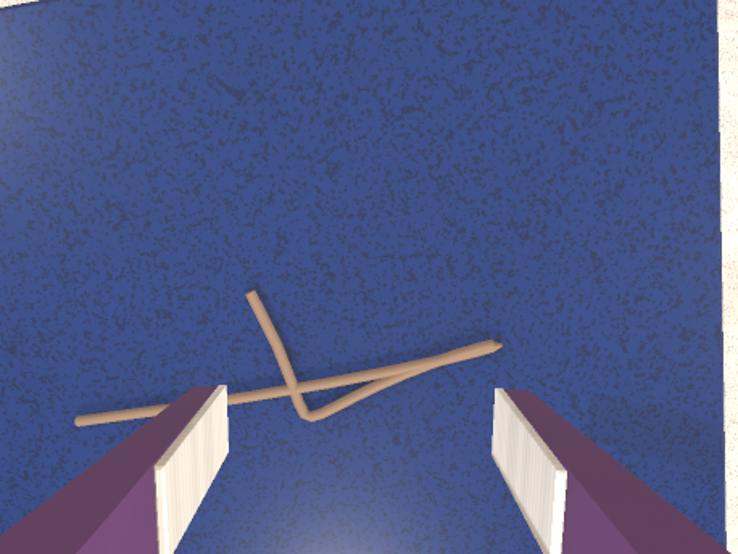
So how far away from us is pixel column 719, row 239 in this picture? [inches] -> 8.4 inches.
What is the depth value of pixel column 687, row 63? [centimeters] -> 20.2 centimeters.
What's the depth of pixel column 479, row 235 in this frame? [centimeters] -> 21.3 centimeters.
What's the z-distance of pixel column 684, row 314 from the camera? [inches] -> 8.6 inches.
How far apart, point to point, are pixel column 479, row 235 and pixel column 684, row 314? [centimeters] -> 8.6 centimeters.
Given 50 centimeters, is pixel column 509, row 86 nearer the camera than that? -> Yep.
